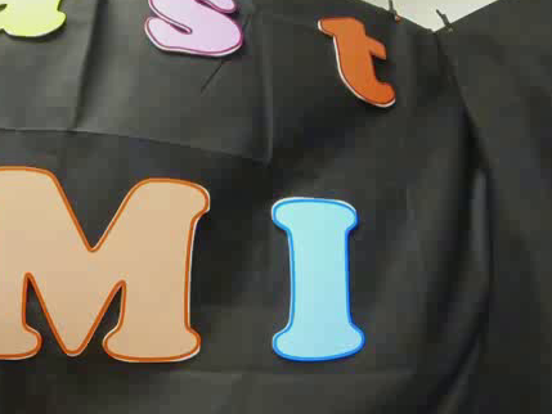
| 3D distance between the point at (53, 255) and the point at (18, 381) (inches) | 9.0 |
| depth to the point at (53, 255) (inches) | 20.9 |
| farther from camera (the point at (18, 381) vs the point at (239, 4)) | point at (239, 4) |
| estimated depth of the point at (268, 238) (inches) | 27.6 |
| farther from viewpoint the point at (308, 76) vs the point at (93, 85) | point at (308, 76) |
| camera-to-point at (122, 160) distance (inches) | 24.9 |
